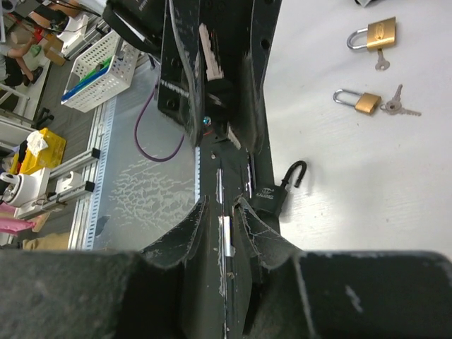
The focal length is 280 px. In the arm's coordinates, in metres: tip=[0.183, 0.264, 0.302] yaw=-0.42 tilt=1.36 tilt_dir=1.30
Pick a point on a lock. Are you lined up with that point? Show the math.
Lock: at (368, 102)
Spot straight below the gripper: (340, 256)
Error right in the image ≈ 0.078 m
Error up in the image ≈ 0.215 m
Image right, in the arm's axes = (cos(yaw), sin(yaw)) = (cos(-0.42), sin(-0.42)) = (0.913, -0.408)
Image up, in the arm's axes = (-sin(yaw), cos(yaw)) = (0.408, 0.913)
Move = error right × image right + error up × image up = 0.078 × (0.913, -0.408) + 0.215 × (0.408, 0.913) = (0.159, 0.164) m
New position = tip + move = (0.183, 0.264) + (0.159, 0.164) = (0.342, 0.428) m
Distance to move = √(0.159² + 0.164²) = 0.228 m
Lined up (within 0.02 m)? 0.228 ≥ 0.02, so no
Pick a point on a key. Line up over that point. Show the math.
Key: at (382, 65)
Spot straight below the gripper: (340, 256)
Error right in the image ≈ 0.110 m
Error up in the image ≈ 0.280 m
Image right, in the arm's axes = (cos(yaw), sin(yaw)) = (cos(-0.42), sin(-0.42)) = (0.913, -0.408)
Image up, in the arm's axes = (-sin(yaw), cos(yaw)) = (0.408, 0.913)
Move = error right × image right + error up × image up = 0.110 × (0.913, -0.408) + 0.280 × (0.408, 0.913) = (0.215, 0.211) m
New position = tip + move = (0.183, 0.264) + (0.215, 0.211) = (0.398, 0.475) m
Distance to move = √(0.215² + 0.211²) = 0.301 m
Already lined up (within 0.02 m)? 0.301 ≥ 0.02, so no
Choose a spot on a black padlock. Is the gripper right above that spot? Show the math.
Black padlock: at (269, 197)
Spot straight below the gripper: (340, 256)
Error right in the image ≈ -0.090 m
Error up in the image ≈ 0.096 m
Image right, in the arm's axes = (cos(yaw), sin(yaw)) = (cos(-0.42), sin(-0.42)) = (0.913, -0.408)
Image up, in the arm's axes = (-sin(yaw), cos(yaw)) = (0.408, 0.913)
Move = error right × image right + error up × image up = -0.090 × (0.913, -0.408) + 0.096 × (0.408, 0.913) = (-0.043, 0.124) m
New position = tip + move = (0.183, 0.264) + (-0.043, 0.124) = (0.140, 0.388) m
Distance to move = √((-0.043)² + 0.124²) = 0.131 m
Lined up (within 0.02 m)? 0.131 ≥ 0.02, so no
